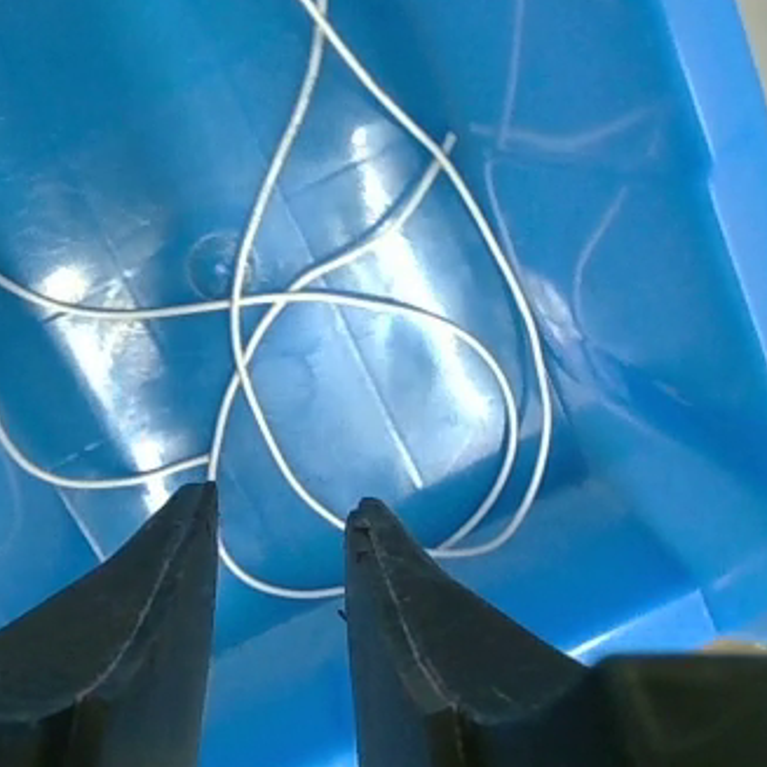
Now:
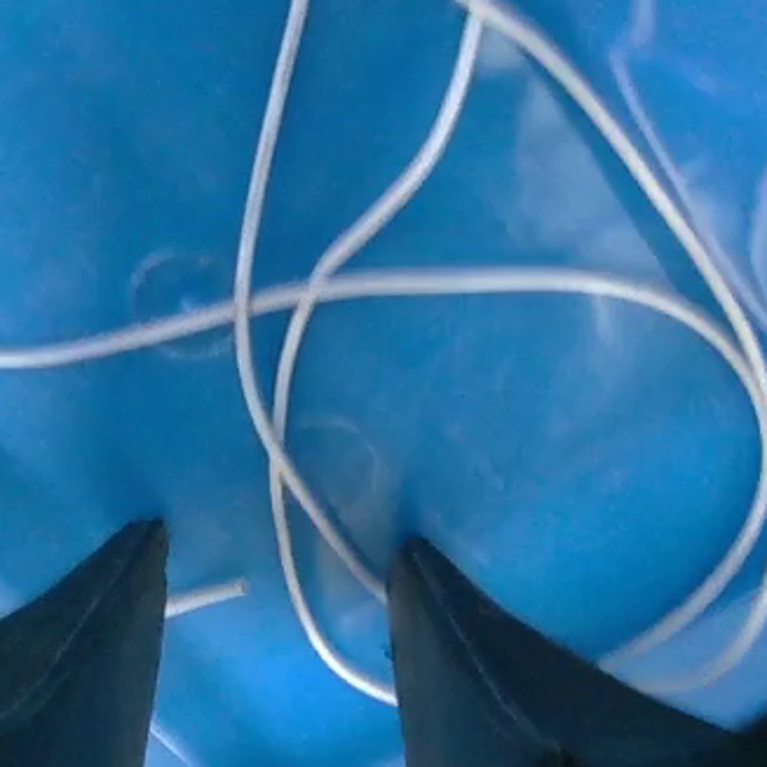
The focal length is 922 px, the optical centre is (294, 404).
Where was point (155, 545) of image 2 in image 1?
on the gripper
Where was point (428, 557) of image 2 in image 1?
on the gripper
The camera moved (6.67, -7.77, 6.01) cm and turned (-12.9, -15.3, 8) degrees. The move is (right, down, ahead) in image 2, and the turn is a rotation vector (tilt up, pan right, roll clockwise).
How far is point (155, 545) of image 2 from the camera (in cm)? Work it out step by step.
Match in image 1: it moves with the camera, so can't triangulate
Depth ≈ 13.4 cm
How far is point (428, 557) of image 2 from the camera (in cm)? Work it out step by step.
Match in image 1: it moves with the camera, so can't triangulate
Depth ≈ 11.3 cm
